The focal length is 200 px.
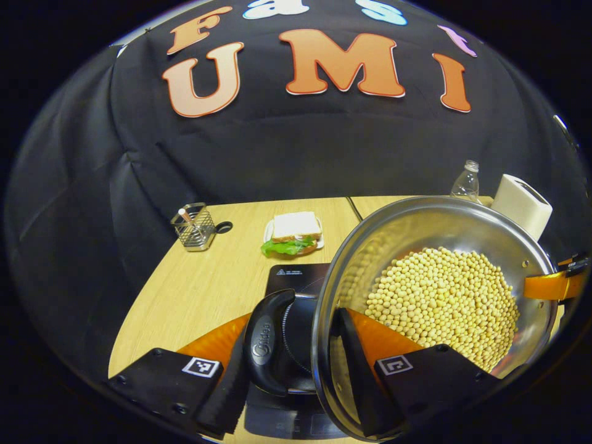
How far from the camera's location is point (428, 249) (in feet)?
0.633

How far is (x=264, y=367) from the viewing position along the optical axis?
0.232 ft

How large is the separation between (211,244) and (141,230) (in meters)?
0.449

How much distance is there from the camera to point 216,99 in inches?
17.18

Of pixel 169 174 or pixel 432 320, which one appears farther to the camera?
pixel 169 174

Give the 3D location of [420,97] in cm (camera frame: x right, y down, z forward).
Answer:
(37.4, -42.3, 37.4)

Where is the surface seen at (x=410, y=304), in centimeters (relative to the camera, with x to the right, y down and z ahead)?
(11.4, 9.3, 15.4)

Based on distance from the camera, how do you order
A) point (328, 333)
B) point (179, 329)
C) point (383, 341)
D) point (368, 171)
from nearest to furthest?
point (383, 341) < point (328, 333) < point (179, 329) < point (368, 171)

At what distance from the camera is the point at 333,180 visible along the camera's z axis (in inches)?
23.79

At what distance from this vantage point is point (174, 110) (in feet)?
1.471

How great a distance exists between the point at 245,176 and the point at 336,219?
336 millimetres

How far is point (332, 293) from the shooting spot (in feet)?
0.391

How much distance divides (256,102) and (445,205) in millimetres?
531

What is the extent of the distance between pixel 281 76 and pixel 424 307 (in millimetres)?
626

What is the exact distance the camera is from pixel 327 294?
117 millimetres

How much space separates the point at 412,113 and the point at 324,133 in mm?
290

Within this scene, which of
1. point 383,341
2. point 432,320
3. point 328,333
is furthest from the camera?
point 432,320

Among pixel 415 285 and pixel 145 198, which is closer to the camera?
pixel 415 285

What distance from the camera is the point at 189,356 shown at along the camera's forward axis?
0.208ft

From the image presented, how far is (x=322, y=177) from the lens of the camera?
1.957ft

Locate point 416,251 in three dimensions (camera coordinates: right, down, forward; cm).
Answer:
(14.2, 4.0, 19.7)

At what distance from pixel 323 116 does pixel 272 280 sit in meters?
0.479

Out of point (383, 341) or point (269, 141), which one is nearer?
point (383, 341)
